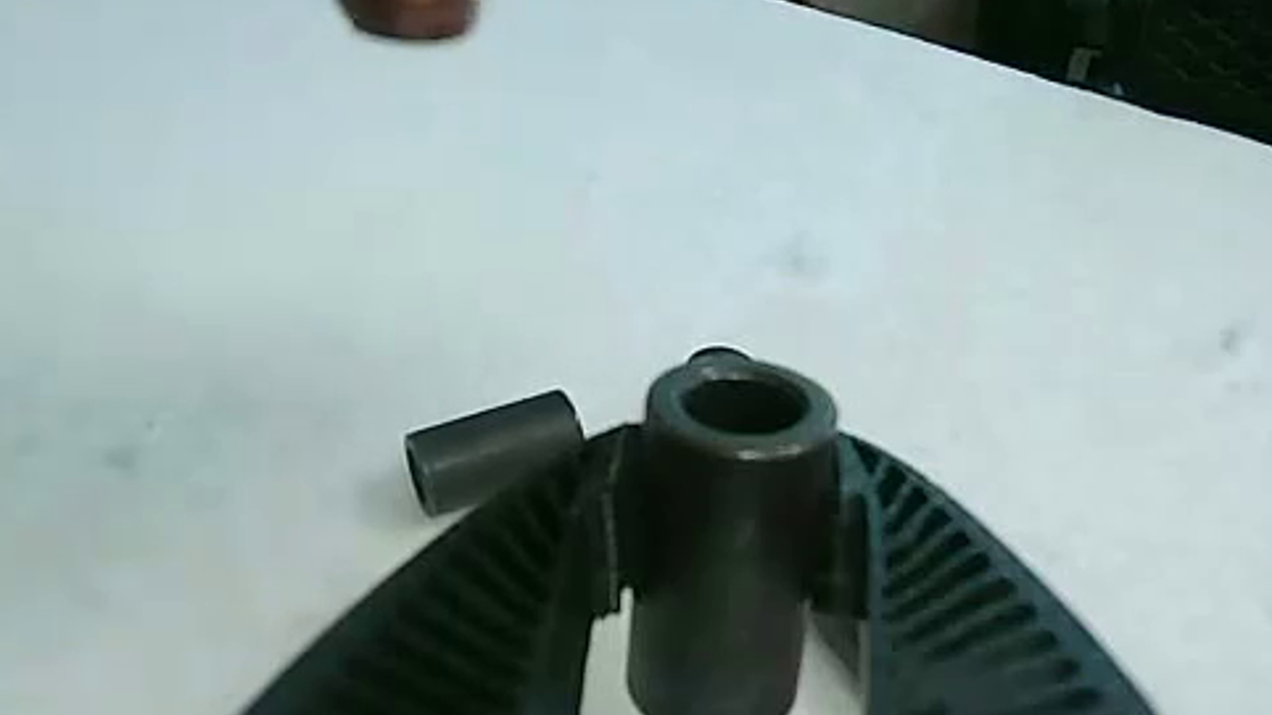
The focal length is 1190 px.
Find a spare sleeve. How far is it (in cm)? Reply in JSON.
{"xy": [492, 455], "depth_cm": 24.1}
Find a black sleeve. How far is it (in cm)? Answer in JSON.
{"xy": [729, 563], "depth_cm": 11.9}
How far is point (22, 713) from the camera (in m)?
0.199
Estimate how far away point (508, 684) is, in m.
0.090
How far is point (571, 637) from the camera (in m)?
0.106
